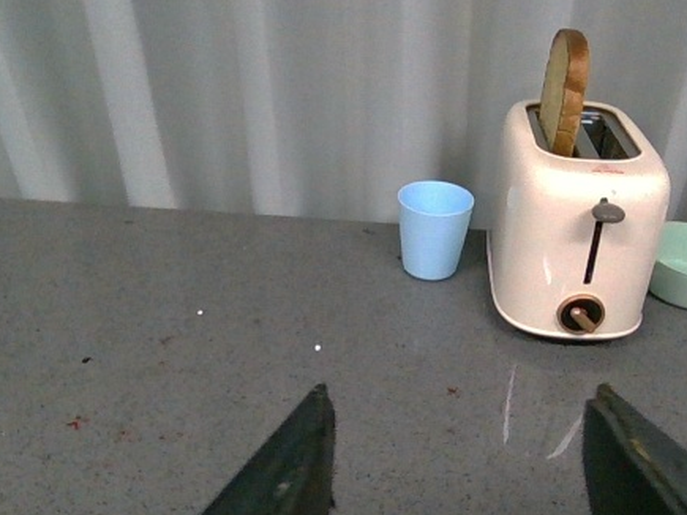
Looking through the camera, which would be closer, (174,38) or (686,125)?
(686,125)

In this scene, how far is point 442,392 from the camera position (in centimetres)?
50.2

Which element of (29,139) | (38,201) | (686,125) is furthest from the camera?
(38,201)

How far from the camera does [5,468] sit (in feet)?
1.47

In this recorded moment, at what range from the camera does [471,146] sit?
2.356ft

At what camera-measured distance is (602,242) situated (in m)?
0.49

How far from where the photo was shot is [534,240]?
511 millimetres

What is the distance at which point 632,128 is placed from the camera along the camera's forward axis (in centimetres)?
57.7

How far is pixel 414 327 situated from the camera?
579 millimetres

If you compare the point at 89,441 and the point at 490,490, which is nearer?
the point at 490,490

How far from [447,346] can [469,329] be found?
3.6 centimetres

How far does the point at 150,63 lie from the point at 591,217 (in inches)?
19.72

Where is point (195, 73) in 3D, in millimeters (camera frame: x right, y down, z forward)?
(-165, -207, 732)

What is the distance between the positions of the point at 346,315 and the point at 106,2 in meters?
0.41

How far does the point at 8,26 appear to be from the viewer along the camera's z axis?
71.4 centimetres

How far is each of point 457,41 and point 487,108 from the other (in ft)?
0.26

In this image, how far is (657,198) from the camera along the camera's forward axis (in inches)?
18.60

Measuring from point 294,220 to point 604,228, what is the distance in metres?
0.40

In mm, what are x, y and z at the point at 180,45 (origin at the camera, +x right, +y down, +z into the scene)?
(-177, -233, 716)

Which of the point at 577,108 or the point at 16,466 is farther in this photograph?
the point at 577,108

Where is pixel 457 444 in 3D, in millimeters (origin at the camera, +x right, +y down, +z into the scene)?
(84, 137, 452)

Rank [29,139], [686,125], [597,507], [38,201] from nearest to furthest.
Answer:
[597,507] → [686,125] → [29,139] → [38,201]

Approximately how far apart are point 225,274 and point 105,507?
0.967 ft
